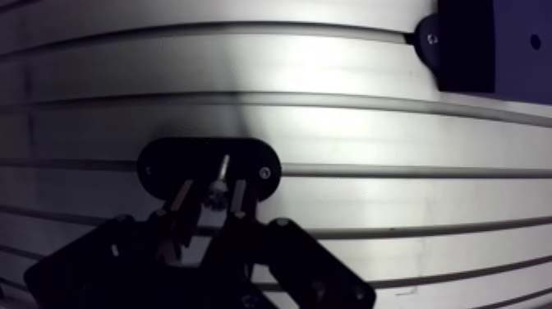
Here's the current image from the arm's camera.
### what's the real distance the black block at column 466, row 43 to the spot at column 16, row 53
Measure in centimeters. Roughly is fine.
The distance is about 37 cm.

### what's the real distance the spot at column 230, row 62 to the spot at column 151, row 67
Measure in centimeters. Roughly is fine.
The distance is about 6 cm.

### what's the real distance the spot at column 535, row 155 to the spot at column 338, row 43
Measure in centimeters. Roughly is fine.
The distance is about 21 cm.

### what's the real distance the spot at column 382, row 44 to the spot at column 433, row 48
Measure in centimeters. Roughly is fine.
The distance is about 4 cm.

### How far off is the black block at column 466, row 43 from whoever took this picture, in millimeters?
I'd say 162 mm.

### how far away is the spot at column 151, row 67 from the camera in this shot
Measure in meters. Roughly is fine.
0.21 m.

